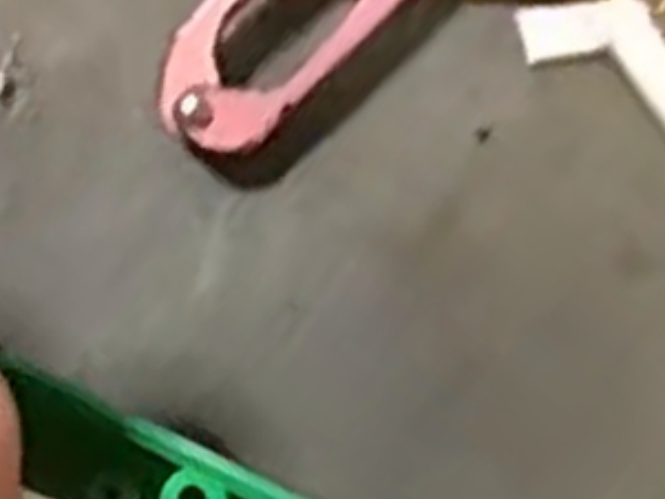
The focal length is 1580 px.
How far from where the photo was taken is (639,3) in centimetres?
21.9

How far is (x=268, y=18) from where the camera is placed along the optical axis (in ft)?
0.72

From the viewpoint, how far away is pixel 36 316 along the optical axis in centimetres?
21.0

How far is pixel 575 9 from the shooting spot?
0.22 metres

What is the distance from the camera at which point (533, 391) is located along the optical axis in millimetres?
211

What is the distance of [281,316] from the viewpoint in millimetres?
210

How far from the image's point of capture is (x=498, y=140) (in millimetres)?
218

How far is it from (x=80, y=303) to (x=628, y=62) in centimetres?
8.2

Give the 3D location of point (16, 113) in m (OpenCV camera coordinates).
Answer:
(-0.043, -0.019, 0.215)

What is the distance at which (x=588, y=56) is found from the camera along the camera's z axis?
22.0cm

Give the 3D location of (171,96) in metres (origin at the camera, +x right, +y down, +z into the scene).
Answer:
(-0.021, -0.020, 0.206)

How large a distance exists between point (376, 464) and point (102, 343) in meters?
0.04

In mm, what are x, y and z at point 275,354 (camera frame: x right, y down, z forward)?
(-8, 14, 209)

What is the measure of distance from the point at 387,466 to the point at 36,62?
7.3cm

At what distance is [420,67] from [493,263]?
2.9cm

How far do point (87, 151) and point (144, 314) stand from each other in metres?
0.02

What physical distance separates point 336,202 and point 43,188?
0.131 ft

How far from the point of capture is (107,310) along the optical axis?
0.691ft
